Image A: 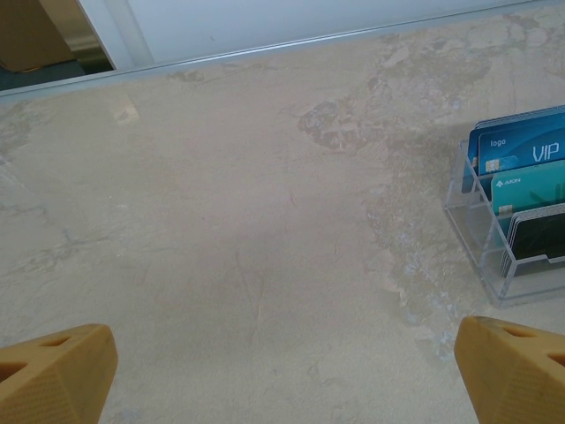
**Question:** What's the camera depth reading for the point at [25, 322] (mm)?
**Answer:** roughly 291 millimeters

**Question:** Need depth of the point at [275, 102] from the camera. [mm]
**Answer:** roughly 413 millimeters

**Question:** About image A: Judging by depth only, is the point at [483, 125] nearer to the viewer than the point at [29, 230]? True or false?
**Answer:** true

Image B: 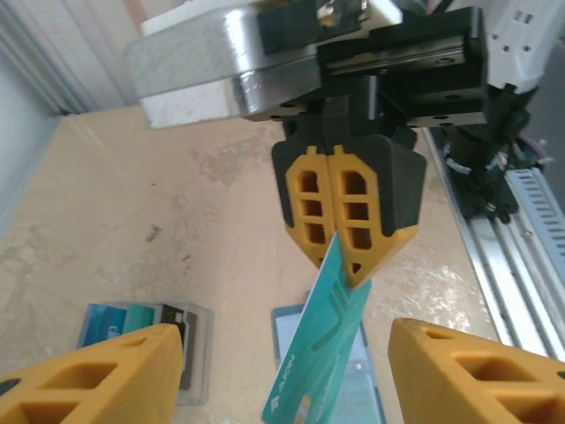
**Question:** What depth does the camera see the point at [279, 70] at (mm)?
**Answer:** roughly 85 millimeters

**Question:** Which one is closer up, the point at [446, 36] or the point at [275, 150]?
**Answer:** the point at [446, 36]

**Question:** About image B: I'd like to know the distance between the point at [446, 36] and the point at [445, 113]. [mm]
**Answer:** roughly 41 millimeters

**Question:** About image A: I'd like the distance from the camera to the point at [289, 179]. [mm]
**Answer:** roughly 348 millimeters

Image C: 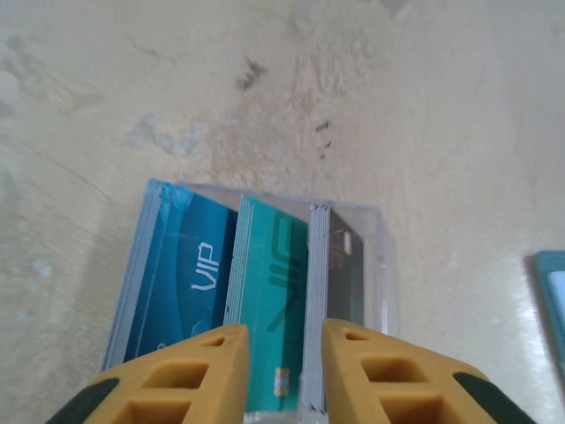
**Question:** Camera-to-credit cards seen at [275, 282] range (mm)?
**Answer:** roughly 156 millimeters

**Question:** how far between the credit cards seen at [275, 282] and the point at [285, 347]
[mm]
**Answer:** roughly 28 millimeters

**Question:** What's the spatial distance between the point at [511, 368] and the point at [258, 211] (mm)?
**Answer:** roughly 156 millimeters

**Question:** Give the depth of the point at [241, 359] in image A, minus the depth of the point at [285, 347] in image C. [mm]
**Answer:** 109 millimeters

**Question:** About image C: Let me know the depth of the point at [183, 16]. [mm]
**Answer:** roughly 303 millimeters

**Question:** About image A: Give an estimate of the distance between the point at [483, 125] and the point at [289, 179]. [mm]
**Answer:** roughly 172 millimeters

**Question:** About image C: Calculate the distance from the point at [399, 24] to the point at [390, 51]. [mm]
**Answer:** roughly 32 millimeters

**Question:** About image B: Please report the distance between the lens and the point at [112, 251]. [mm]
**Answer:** roughly 515 millimeters

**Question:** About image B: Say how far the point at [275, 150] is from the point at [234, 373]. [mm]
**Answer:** roughly 328 millimeters

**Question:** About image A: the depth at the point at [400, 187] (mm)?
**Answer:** roughly 329 millimeters

